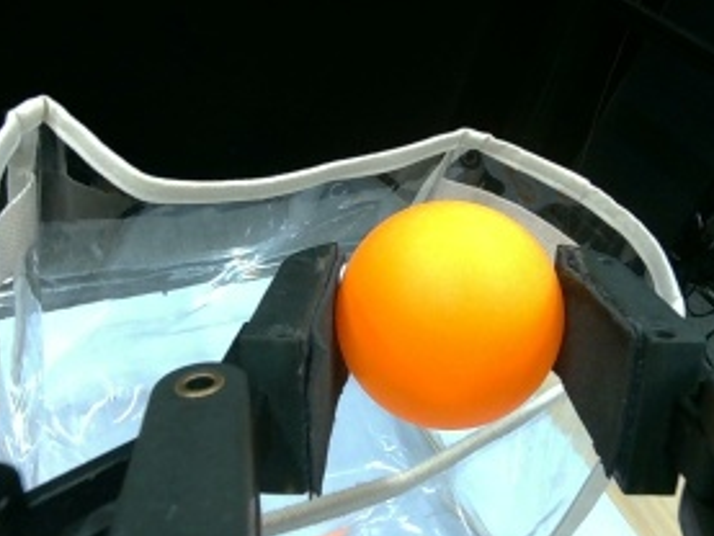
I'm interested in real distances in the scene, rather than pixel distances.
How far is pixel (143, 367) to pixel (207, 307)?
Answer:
approximately 6.5cm
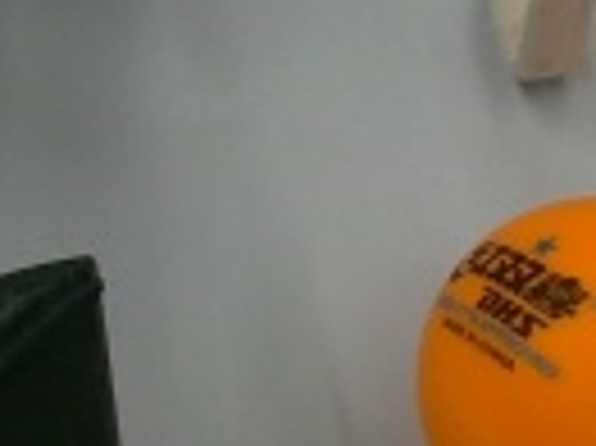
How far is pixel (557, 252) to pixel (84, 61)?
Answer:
approximately 9.5cm
